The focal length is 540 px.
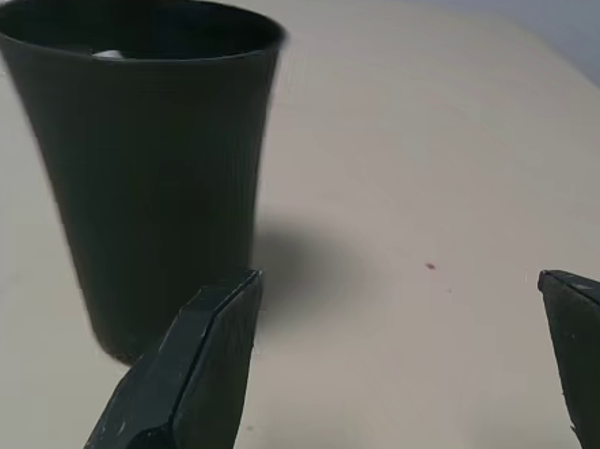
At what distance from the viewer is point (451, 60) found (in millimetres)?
656

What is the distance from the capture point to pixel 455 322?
0.770ft

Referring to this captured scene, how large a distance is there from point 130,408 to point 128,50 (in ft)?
0.495

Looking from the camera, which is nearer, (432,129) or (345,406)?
(345,406)

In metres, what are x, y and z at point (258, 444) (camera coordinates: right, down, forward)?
(-0.013, 0.072, 0.175)

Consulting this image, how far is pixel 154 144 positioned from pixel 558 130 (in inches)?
16.91

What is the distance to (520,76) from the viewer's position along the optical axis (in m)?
0.624

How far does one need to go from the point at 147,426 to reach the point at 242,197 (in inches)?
4.30

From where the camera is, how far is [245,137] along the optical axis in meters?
0.164

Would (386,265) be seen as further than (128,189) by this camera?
Yes

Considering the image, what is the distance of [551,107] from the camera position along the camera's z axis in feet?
1.745

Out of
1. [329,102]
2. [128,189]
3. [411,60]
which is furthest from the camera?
[411,60]

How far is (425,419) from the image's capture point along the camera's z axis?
7.39 inches

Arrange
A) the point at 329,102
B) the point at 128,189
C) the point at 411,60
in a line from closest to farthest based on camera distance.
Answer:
the point at 128,189
the point at 329,102
the point at 411,60

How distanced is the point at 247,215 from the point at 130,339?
0.060 m

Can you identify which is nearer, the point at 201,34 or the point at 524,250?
the point at 201,34

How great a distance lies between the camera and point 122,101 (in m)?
0.138

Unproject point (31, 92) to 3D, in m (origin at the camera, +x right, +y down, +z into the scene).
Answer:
(-0.068, -0.034, 0.144)

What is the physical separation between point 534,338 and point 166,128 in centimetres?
18.0

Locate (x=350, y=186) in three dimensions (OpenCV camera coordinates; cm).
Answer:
(3.3, -2.4, 33.8)

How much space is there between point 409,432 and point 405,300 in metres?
0.074

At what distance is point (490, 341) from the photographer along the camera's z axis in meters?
0.225

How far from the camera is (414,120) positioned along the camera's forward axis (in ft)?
1.492
